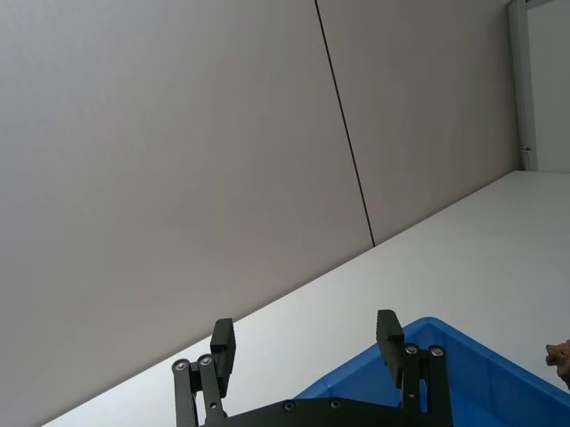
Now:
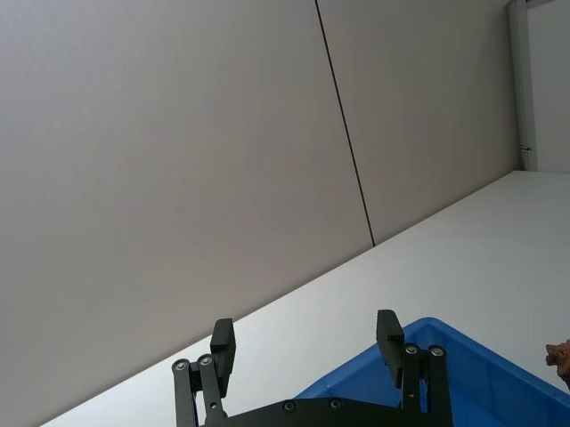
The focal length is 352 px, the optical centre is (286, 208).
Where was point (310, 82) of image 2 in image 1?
[310, 82]
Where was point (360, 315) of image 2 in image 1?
[360, 315]
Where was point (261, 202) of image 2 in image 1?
[261, 202]
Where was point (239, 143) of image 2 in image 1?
[239, 144]
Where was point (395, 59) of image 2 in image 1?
[395, 59]
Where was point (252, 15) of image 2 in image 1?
[252, 16]
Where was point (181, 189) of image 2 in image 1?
[182, 189]
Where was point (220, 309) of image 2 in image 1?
[221, 310]
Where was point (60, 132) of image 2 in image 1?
[61, 132]
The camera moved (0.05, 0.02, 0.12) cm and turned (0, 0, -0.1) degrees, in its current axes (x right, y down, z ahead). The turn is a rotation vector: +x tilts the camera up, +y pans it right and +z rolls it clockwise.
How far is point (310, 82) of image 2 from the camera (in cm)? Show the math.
Match in image 1: (310, 82)
Lens distortion: small
Corrected for the turn = (310, 82) rotated by (0, 0, 0.1) degrees = (310, 82)
Disparity in x = 310 − 310 = 0 px, too small to triangulate
Depth ≈ 54.8 cm
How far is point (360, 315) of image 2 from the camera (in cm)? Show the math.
Match in image 1: (360, 315)
Lens distortion: small
Corrected for the turn = (360, 315) rotated by (0, 0, 0.1) degrees = (360, 315)
Disparity in x = 360 − 360 = 0 px, too small to triangulate
Depth ≈ 47.7 cm
